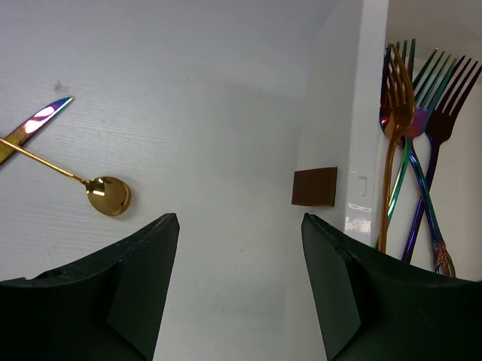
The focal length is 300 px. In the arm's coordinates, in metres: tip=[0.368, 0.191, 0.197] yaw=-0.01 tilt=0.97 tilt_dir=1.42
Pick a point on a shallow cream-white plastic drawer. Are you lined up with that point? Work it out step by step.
Shallow cream-white plastic drawer: at (363, 91)
Going straight down, the gripper lands at: (207, 215)
Error right in the image ≈ 0.056 m
Error up in the image ≈ 0.062 m
Image right, in the arm's axes = (cos(yaw), sin(yaw)) = (cos(-0.01), sin(-0.01)) = (1.000, -0.010)
Image up, in the arm's axes = (-sin(yaw), cos(yaw)) = (0.010, 1.000)
Move = error right * image right + error up * image up = 0.056 * (1.000, -0.010) + 0.062 * (0.010, 1.000) = (0.057, 0.061) m
Target = tip + move = (0.368, 0.191) + (0.057, 0.061) = (0.425, 0.252) m
Distance to move = sqrt(0.057^2 + 0.061^2) = 0.083 m
Lined up (within 0.02 m)? 0.083 >= 0.02, so no
